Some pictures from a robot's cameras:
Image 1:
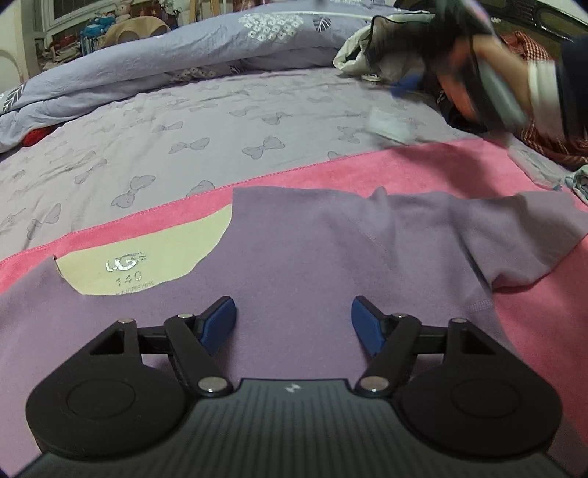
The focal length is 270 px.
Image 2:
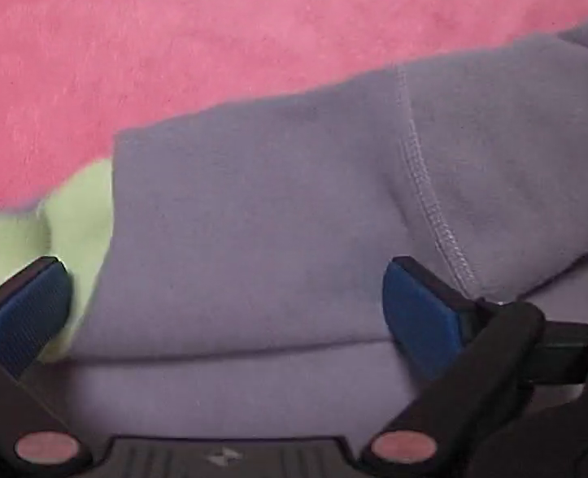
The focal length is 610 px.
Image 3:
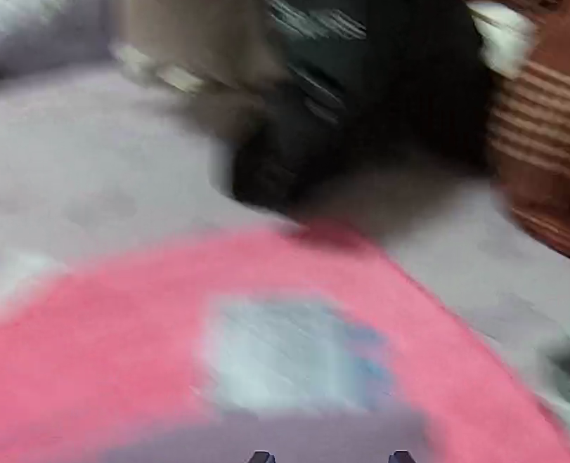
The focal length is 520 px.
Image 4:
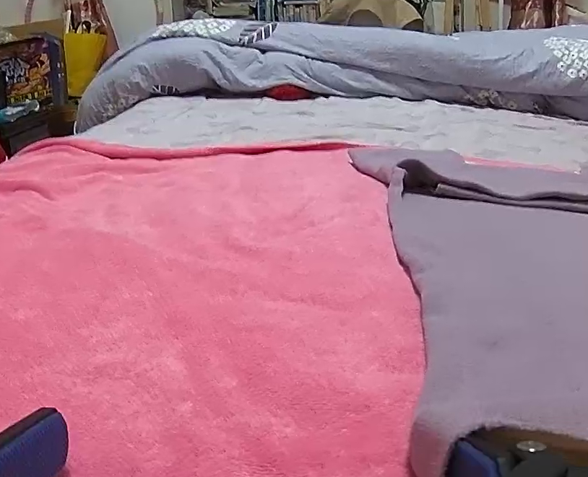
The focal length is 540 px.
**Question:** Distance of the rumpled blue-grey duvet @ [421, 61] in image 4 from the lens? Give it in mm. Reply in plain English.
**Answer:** The z-distance from the camera to the rumpled blue-grey duvet @ [421, 61] in image 4 is 1095 millimetres.

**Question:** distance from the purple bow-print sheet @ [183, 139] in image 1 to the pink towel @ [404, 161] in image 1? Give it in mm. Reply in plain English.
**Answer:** The direct distance between the purple bow-print sheet @ [183, 139] in image 1 and the pink towel @ [404, 161] in image 1 works out to 286 millimetres.

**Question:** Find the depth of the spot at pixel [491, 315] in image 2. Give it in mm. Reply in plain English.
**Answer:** The range from the camera to the spot at pixel [491, 315] in image 2 is 107 millimetres.

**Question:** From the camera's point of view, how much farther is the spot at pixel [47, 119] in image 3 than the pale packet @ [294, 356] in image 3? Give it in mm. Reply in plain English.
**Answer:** The spot at pixel [47, 119] in image 3 is more remote from the camera than the pale packet @ [294, 356] in image 3 by 321 millimetres.

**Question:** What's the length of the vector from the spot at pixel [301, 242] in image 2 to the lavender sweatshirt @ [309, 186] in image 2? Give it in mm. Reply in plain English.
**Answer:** Going straight from the spot at pixel [301, 242] in image 2 to the lavender sweatshirt @ [309, 186] in image 2 covers 15 millimetres.

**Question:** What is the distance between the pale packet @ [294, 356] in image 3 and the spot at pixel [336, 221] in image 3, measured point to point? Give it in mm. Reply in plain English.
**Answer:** The segment joining the pale packet @ [294, 356] in image 3 and the spot at pixel [336, 221] in image 3 has a length of 139 millimetres.

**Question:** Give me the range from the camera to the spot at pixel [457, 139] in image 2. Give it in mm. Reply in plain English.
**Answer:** The distance between the camera and the spot at pixel [457, 139] in image 2 comes out to 158 millimetres.

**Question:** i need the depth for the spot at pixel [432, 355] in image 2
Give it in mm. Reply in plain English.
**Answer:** The spot at pixel [432, 355] in image 2 has a depth from the camera of 122 millimetres.

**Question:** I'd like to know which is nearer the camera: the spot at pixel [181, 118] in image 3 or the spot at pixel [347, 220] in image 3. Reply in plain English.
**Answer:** Between the spot at pixel [181, 118] in image 3 and the spot at pixel [347, 220] in image 3, the one closer to the camera is the spot at pixel [347, 220] in image 3.

